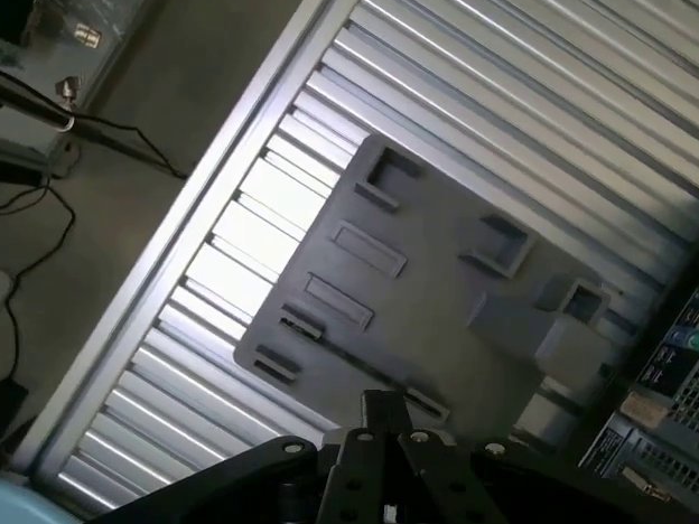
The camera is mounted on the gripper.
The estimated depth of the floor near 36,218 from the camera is 120.1 centimetres.
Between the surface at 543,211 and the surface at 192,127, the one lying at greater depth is the surface at 192,127.
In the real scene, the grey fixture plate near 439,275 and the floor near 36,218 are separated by 127.6 centimetres, point to point.
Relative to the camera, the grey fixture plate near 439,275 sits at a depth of 33.9 centimetres.
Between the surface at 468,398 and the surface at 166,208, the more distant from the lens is the surface at 166,208.
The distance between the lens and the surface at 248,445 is 34.6 centimetres.
